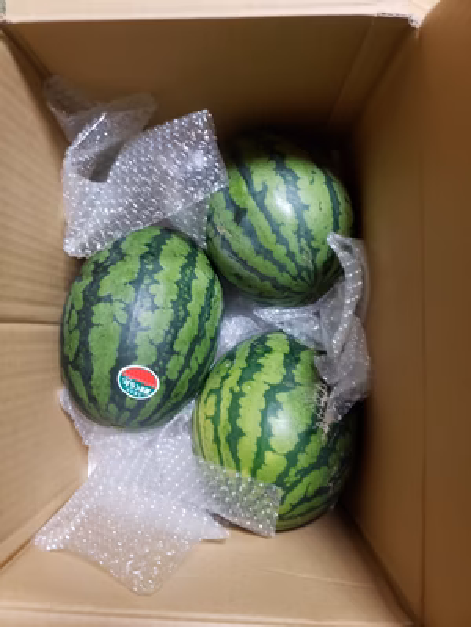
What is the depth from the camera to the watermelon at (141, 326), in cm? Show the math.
Opposite edges: (144, 227), (143, 427)
Physical size parallel to the image plane ≈ 19.6 cm
Apparent size = √((144 − 143)² + (427 − 227)²) = 200 px
Focal length ≈ 470 px
Distance from the camera = focal length × physical size ÷ apparent size = 470 × 19.6 ÷ 200 = 46.1 cm
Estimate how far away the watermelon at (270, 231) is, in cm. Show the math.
Opposite edges: (271, 135), (271, 305)
Physical size parallel to the image plane ≈ 16.7 cm
Apparent size = 305 − 135 = 170 px
Distance from the camera = focal length × physical size ÷ apparent size = 470 × 16.7 ÷ 170 = 46.2 cm
